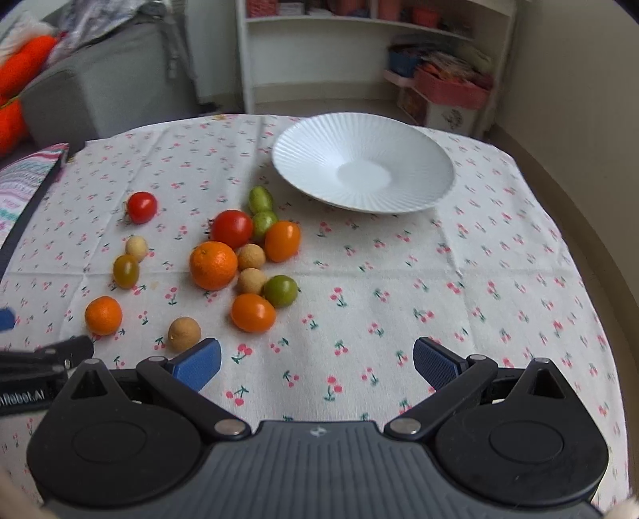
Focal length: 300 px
What's the front-to-back distance from the tan longan located at (184, 333) to the empty white ribbed plate located at (319, 156), relative to the camera, in meters? Roughly is fine.
Answer: 0.14 meters
does the spot at pixel (387, 272) sit further than 0.5 meters away from the lens
True or false?
Answer: false
Let me know the depth of the spot at pixel (334, 167). Answer in meters. Roughly is fine.
Answer: 0.35 meters
In three-dimensional space, how far apart are the tan longan located at (184, 333) and the empty white ribbed plate located at (319, 156), in meters? Roughly is fine.
Answer: 0.26 meters
